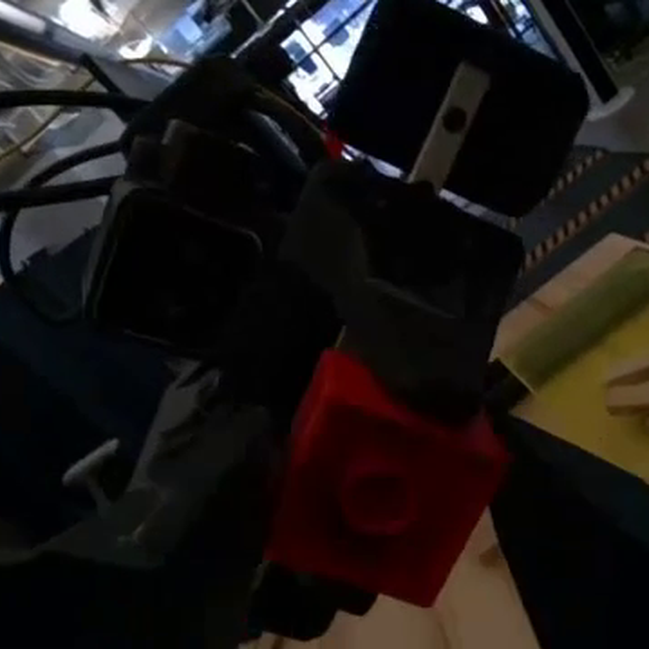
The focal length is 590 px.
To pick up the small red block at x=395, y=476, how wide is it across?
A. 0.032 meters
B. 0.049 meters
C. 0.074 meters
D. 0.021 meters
A. 0.032 meters
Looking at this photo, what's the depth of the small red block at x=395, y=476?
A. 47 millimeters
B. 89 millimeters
B. 89 millimeters
